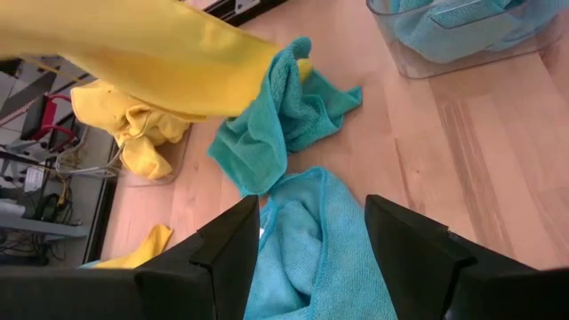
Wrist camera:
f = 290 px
**How far sideways must you move the gripper to be aligned with the turquoise cloth at pixel (x=316, y=240) (millimeters)? Tell me briefly.**
Around 17 millimeters to the right.

**Moving forward 70 millimeters along where it's aimed, does the hand stay short of the turquoise cloth at pixel (x=316, y=240)? True or false?**
True

**Using the camera on my hand, how far up or down is the turquoise cloth at pixel (x=316, y=240) from where I point (millimeters)? Tell me briefly.**
Just 104 millimeters down.

